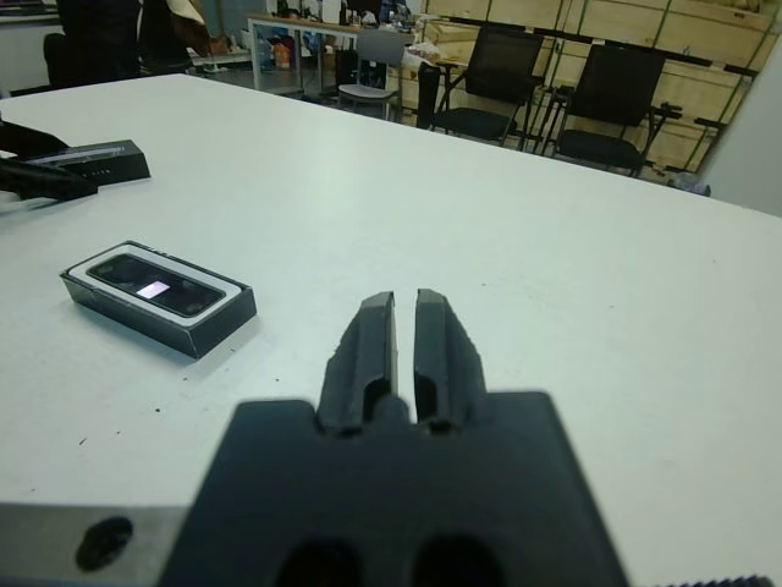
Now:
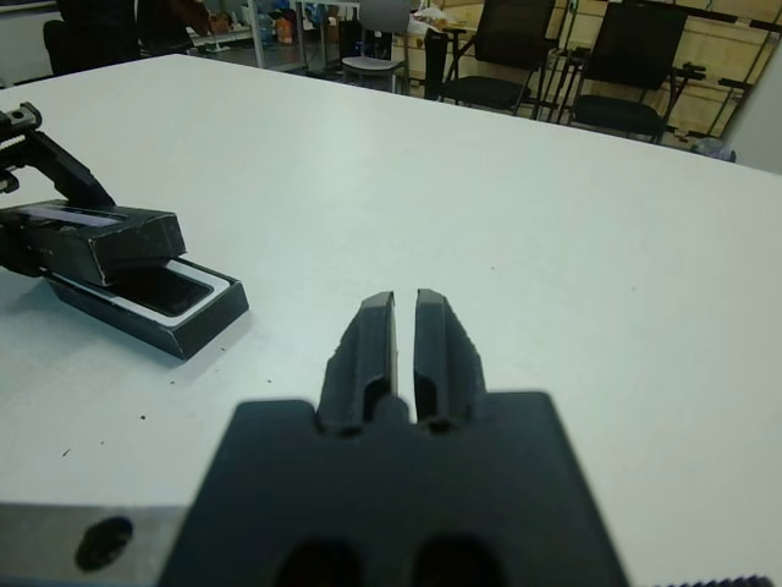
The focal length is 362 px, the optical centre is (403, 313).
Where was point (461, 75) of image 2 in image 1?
[452, 106]
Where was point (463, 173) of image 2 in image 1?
[456, 197]
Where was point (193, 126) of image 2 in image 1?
[199, 143]
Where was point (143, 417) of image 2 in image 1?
[158, 410]
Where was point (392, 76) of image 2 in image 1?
[386, 104]
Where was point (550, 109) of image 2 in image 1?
[535, 141]
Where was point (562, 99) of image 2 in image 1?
[547, 133]
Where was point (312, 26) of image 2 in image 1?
[309, 53]
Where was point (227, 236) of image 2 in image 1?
[235, 247]
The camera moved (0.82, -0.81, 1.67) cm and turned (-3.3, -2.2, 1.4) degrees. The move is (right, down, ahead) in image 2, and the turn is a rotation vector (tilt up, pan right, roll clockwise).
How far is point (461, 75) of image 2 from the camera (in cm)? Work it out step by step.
Match in image 1: (452, 106)
Lens distortion: small
With the camera's turn undone = (452, 106) rotated by (3.3, 2.2, -1.4) degrees = (463, 75)
Shift in x = 463 - 461 = 2 px, too small to triangulate
Estimated depth: about 236.4 cm
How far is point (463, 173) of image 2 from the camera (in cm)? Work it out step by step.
Match in image 1: (456, 197)
Lens distortion: small
With the camera's turn undone = (456, 197) rotated by (3.3, 2.2, -1.4) degrees = (468, 171)
Shift in x = 468 - 463 = 5 px, too small to triangulate
Estimated depth: about 39.7 cm
